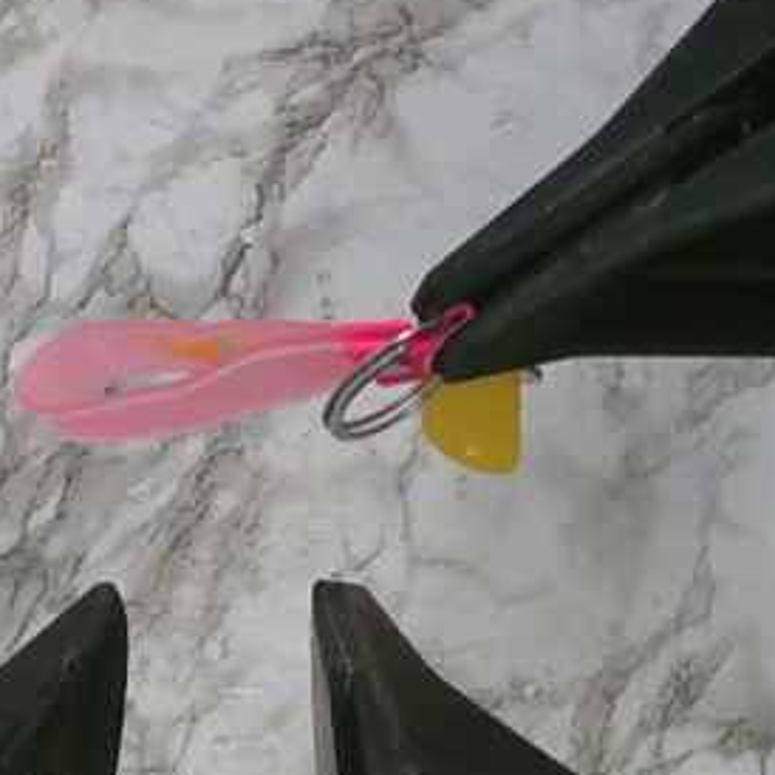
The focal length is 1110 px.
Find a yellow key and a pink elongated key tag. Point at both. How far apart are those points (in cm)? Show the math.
Yellow key: at (468, 420), depth ≈ 22.8 cm
Pink elongated key tag: at (114, 383), depth ≈ 22.9 cm
Offset across the image ≈ 7.3 cm
Depth offset = 22.9 - 22.8 = 0.1 cm
Straight-line distance = √(offset across the image² + depth offset²) = √(7.3² + 0.1²) = 7.3 cm
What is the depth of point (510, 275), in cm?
19.0
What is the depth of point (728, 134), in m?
0.176
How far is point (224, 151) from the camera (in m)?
0.485
